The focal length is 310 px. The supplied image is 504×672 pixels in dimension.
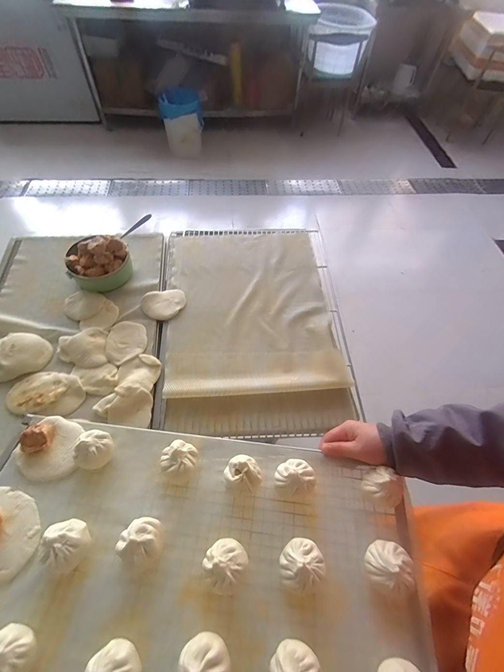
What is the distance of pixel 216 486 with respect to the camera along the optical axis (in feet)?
1.445

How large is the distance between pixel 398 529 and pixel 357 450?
11.6 cm

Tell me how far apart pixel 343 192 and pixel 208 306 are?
223.7cm

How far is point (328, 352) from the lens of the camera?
674 millimetres

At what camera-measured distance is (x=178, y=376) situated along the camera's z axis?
62.5 cm

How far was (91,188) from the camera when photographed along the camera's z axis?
2.279 meters

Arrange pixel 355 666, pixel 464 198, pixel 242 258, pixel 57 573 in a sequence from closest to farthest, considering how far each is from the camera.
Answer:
pixel 355 666, pixel 57 573, pixel 242 258, pixel 464 198

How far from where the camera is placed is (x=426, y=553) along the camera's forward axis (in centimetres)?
50.1

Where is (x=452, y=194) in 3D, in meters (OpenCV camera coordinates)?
(1.525, -1.074, 2.317)

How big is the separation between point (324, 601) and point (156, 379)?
45.2 cm

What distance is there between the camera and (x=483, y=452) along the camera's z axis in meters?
0.378

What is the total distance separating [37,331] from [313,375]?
613 millimetres

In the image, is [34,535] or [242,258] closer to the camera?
[34,535]

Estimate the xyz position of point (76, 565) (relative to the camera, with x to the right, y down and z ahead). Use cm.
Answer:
(-21.1, 27.7, 36.8)

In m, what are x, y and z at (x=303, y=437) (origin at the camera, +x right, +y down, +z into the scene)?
(0.098, 0.194, 0.581)

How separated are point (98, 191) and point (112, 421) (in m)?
2.283

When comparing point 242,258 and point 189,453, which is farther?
point 242,258

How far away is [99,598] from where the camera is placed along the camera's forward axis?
35.9 centimetres

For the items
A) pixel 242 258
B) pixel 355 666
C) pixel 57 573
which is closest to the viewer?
pixel 355 666

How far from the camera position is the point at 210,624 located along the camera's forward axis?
0.351 m

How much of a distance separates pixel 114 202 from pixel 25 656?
101.85 inches

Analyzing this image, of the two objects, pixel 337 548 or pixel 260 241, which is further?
pixel 260 241

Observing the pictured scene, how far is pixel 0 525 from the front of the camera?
0.383 m
